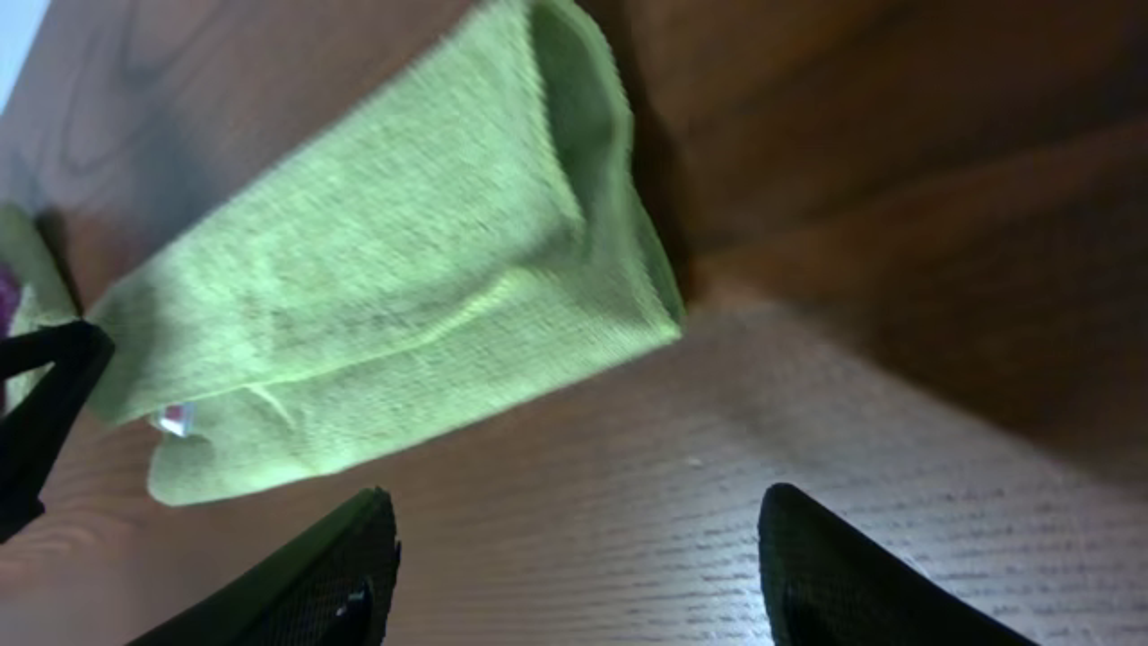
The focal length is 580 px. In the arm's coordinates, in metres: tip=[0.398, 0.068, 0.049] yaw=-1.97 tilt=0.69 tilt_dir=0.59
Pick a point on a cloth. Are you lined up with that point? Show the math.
Cloth: at (427, 275)
Where the gripper would land if it went straight down: (704, 449)
Gap right in the picture ≈ -0.076 m
Gap up in the picture ≈ 0.042 m
Picture right, in the arm's axes = (cos(yaw), sin(yaw)) = (cos(-1.97), sin(-1.97)) = (-0.389, -0.921)
Picture up, in the arm's axes = (-sin(yaw), cos(yaw)) = (0.921, -0.389)
Move = gap right × picture right + gap up × picture up = -0.076 × (-0.389, -0.921) + 0.042 × (0.921, -0.389) = (0.068, 0.054) m
New position = tip + move = (0.398, 0.068) + (0.068, 0.054) = (0.466, 0.122) m
Distance to move = √(0.068² + 0.054²) = 0.087 m
Lined up (within 0.02 m)? 0.087 ≥ 0.02, so no
